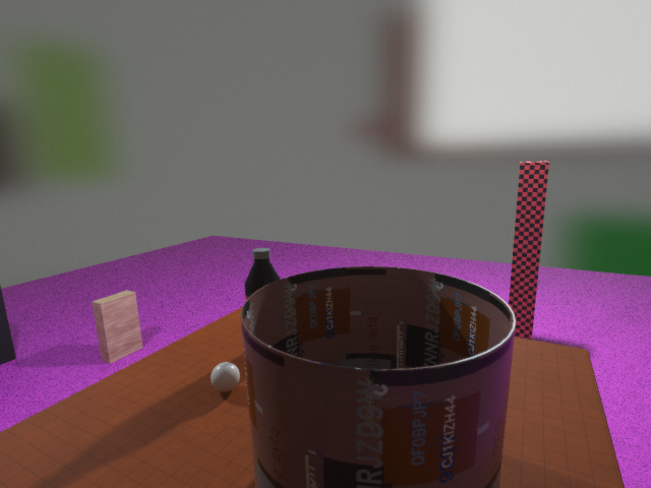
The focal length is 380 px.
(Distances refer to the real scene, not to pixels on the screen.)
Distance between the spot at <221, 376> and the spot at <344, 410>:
36.5 centimeters
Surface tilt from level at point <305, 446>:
89°
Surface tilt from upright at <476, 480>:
1°
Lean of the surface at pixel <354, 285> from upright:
0°
